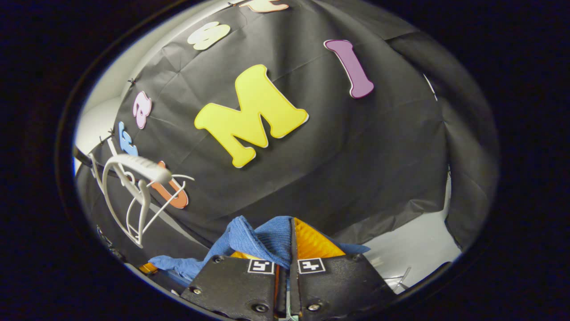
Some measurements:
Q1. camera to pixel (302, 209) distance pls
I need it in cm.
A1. 63.1

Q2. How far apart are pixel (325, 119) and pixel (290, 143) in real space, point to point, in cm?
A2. 15.0

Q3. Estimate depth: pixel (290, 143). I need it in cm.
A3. 47.4

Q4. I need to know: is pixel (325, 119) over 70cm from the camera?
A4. nope

